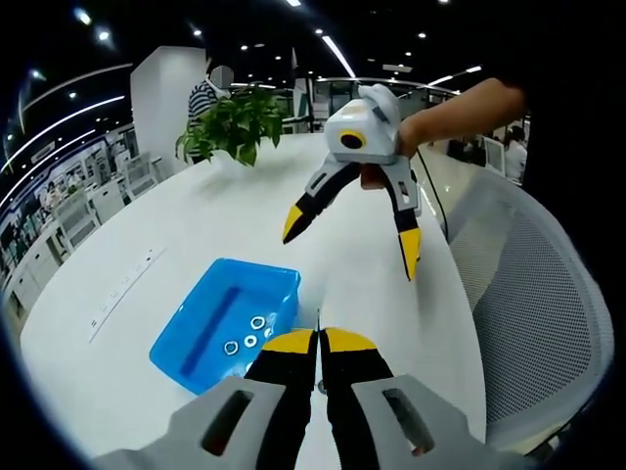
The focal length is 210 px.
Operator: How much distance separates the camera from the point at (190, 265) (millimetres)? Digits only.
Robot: 323
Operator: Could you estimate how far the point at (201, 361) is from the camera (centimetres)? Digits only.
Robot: 18.0
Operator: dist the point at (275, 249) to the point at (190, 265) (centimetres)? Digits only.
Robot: 16.4
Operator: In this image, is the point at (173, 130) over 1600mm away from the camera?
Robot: yes
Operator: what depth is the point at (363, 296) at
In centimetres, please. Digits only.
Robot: 26.3
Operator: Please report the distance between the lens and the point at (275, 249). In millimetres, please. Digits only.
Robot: 356
